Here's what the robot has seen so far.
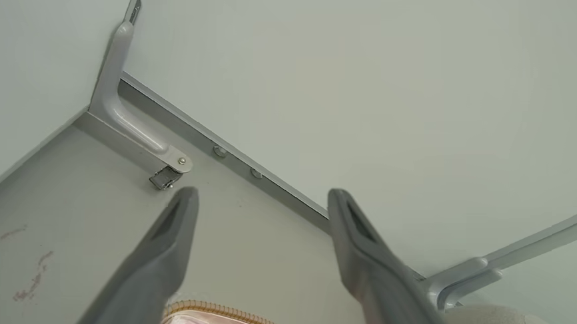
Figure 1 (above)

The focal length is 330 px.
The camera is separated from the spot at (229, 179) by 0.767 metres.
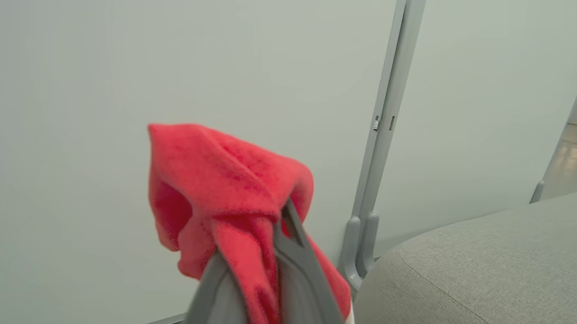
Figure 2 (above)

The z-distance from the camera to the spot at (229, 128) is 0.571 metres.
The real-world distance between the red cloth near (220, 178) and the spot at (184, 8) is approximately 0.468 metres.
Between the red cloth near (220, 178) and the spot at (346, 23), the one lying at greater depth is the spot at (346, 23).
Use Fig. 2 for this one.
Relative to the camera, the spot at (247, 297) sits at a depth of 0.068 metres.
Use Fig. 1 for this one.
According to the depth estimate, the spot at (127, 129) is 0.550 metres from the camera.
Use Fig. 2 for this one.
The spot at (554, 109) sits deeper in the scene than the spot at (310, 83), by 0.563 metres.
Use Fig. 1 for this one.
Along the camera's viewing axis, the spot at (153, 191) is 0.609 metres out.
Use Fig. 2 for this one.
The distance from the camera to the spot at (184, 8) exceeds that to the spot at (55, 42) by 0.072 metres.
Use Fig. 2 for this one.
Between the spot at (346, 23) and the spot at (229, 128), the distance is 0.299 metres.
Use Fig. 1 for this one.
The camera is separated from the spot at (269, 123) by 0.667 metres.
